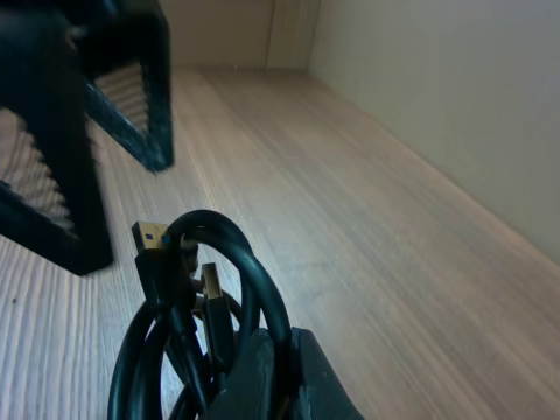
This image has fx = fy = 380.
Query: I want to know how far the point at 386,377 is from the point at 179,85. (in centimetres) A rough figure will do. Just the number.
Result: 64
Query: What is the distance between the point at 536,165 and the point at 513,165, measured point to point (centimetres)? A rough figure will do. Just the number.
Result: 3
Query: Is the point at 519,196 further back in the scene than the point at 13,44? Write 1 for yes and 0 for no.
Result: 1
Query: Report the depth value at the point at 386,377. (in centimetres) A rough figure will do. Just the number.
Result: 30
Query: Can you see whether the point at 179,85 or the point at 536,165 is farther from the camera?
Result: point at 179,85
